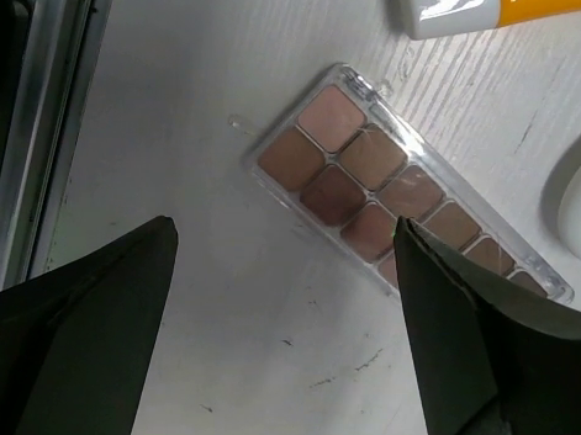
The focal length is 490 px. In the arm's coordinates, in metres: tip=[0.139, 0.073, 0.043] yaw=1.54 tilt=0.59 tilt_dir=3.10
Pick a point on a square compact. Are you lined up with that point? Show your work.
Square compact: at (343, 160)
Going straight down, the gripper lands at: (286, 190)
Error right in the picture ≈ 0.021 m
Error up in the picture ≈ 0.013 m
Picture right, in the arm's axes = (cos(yaw), sin(yaw)) = (cos(1.54), sin(1.54)) = (0.031, 1.000)
Picture up, in the arm's axes = (-sin(yaw), cos(yaw)) = (-1.000, 0.031)
Move = error right * picture right + error up * picture up = 0.021 * (0.031, 1.000) + 0.013 * (-1.000, 0.031) = (-0.012, 0.021) m
Target = tip + move = (0.139, 0.073) + (-0.012, 0.021) = (0.127, 0.094) m
Length of the move = sqrt((-0.012)^2 + 0.021^2) = 0.024 m
Lined up (within 0.02 m)? 0.024 >= 0.02, so no
